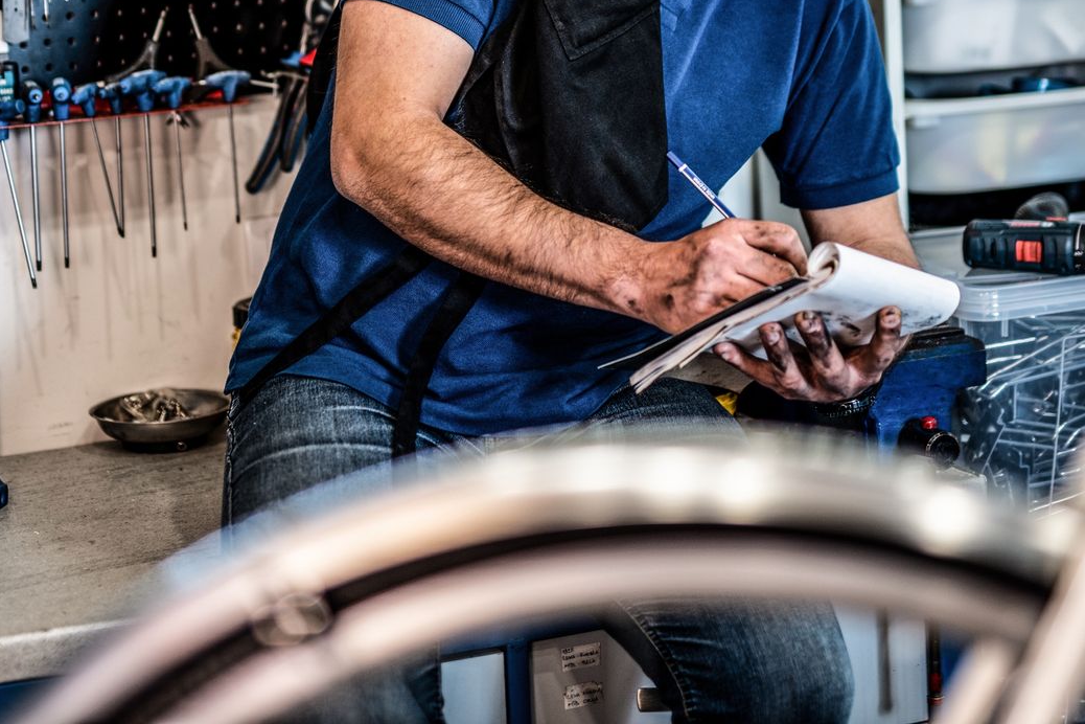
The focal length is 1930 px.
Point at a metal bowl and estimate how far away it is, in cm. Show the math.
Location: (165, 431)
Endpoints: (100, 429), (225, 414)
Size in pixels = sqrt((225 - 100)**2 + (429 - 414)**2) = 126 px
Real size ~ 13.6 cm
Distance = focal length * real size / size in pixels = 1930 * 13.6 / 126 = 208.3 cm
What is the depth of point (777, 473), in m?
0.970
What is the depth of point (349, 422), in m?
1.596
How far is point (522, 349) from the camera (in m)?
1.684
